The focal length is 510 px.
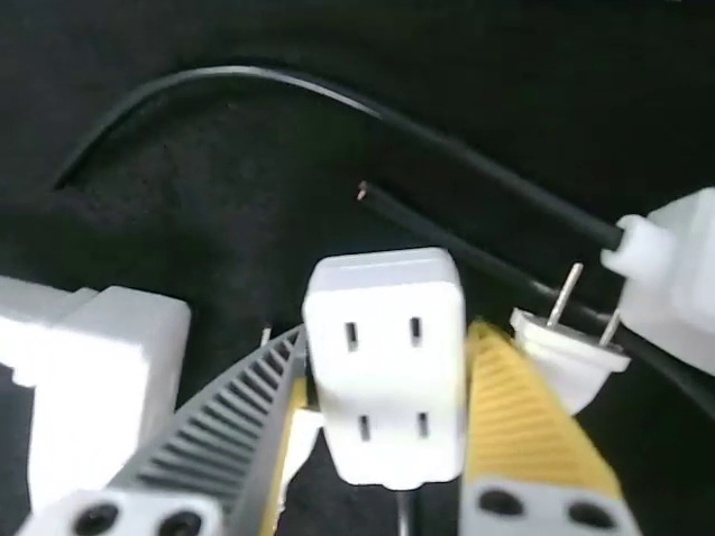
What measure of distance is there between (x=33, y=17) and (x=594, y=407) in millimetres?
149

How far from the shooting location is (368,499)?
0.434 feet

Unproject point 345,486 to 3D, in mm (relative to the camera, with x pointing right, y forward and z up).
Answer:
(-3, 131, -56)

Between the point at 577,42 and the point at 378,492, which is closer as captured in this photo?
the point at 577,42

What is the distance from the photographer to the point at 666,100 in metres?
0.10

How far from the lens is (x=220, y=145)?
4.18 inches

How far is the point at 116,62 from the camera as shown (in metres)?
0.10

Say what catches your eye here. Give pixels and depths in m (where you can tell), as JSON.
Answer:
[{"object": "prong-up plug", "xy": [566, 341], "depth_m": 0.106}, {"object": "held socket", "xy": [386, 370]}, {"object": "black cord", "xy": [284, 77]}]

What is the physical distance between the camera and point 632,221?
0.10m

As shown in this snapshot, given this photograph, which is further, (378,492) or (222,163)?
(378,492)

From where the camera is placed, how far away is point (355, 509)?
134 millimetres

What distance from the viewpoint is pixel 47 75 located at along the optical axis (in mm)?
103

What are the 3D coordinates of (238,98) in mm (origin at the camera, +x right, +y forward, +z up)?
(-24, 103, 35)

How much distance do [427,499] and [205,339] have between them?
6.9 cm

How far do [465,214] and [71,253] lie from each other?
0.289 ft

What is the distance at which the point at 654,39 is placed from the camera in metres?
0.10

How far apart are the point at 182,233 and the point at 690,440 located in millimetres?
129
